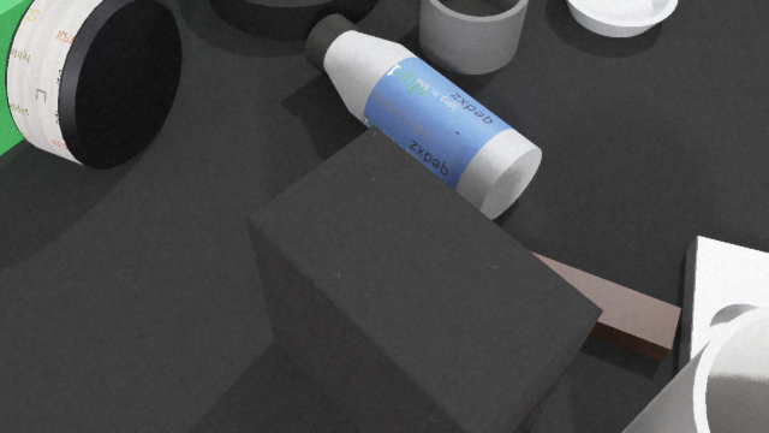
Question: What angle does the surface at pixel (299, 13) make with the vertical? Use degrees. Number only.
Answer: 0

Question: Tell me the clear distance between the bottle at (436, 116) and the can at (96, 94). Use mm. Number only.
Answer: 61

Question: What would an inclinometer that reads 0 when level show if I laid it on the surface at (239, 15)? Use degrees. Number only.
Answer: 90

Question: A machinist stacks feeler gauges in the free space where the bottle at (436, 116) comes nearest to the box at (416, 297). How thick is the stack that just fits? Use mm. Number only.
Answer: 44

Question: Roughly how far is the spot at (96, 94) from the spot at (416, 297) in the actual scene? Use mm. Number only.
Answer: 178

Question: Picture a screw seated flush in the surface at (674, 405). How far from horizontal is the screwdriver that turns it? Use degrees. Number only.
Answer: 0

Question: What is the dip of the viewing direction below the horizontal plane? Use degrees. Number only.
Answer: 56

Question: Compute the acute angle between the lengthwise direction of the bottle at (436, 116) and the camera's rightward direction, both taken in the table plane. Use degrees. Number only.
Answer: 47

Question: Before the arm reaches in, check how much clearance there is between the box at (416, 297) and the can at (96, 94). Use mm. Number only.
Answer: 109

